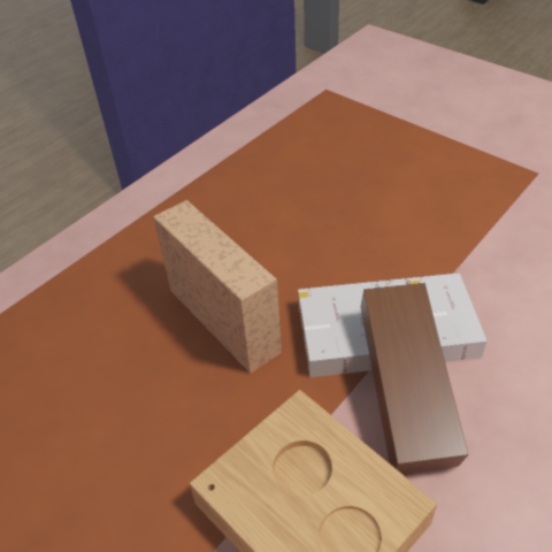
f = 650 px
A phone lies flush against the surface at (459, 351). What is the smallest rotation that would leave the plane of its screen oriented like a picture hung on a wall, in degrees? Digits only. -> 0
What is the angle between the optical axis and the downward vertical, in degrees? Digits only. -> 44
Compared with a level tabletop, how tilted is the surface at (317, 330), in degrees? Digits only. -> 0
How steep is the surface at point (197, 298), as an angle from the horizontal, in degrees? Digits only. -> 90
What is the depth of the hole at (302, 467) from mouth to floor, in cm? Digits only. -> 0.8
